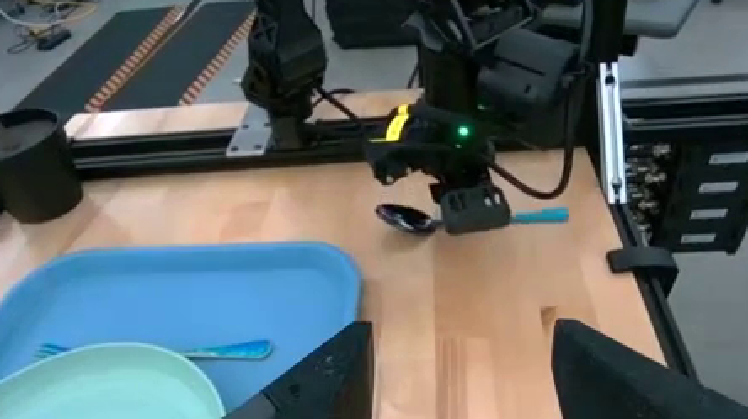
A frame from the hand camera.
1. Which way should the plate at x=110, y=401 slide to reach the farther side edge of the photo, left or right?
right
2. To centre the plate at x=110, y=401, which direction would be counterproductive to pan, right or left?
right
